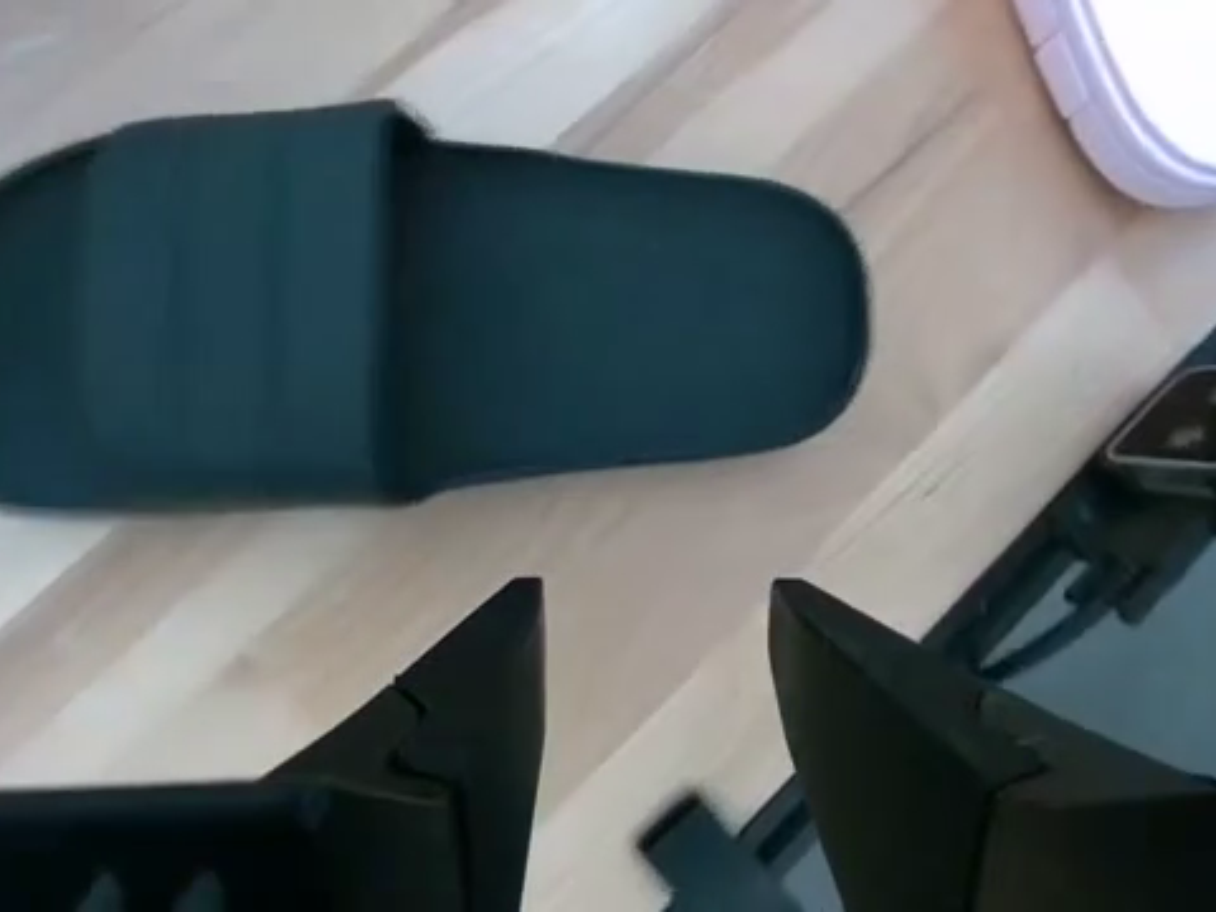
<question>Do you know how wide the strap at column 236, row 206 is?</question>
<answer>0.064 m.</answer>
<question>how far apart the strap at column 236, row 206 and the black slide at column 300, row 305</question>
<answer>0.025 m.</answer>
